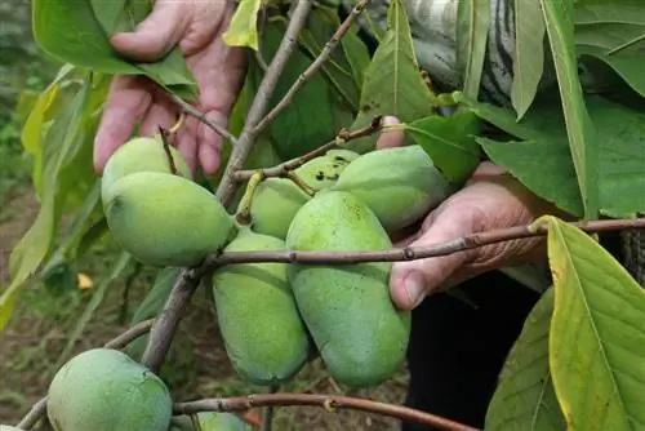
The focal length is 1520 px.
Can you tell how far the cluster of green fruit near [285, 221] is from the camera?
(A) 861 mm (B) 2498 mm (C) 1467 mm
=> A
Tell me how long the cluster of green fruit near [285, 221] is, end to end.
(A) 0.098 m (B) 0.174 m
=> B
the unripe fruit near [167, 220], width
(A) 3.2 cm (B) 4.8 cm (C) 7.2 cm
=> B
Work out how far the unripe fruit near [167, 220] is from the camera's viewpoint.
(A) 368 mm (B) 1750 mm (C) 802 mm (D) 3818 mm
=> C
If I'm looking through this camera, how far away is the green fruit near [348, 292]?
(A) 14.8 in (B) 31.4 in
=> B
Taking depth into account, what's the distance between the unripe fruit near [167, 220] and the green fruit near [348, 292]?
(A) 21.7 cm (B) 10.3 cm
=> B
